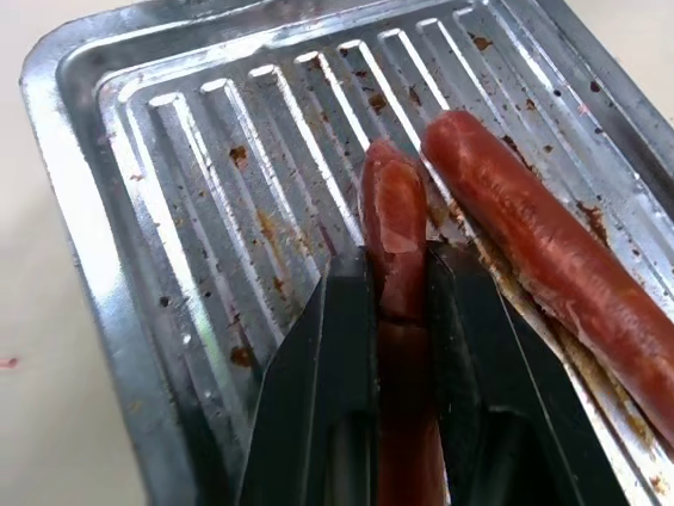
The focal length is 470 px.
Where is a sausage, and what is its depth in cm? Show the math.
Position in the image: (570, 273)
Opposite edges: (563, 322), (622, 267)
Size in the image = √((622 − 563)² + (322 − 267)²) = 81 px
Actual size ≈ 1.8 cm
Distance = focal length × actual size ÷ size in the image = 470 × 1.8 ÷ 81 = 10.4 cm
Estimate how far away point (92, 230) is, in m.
0.090
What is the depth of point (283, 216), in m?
0.107
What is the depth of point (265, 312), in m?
0.099
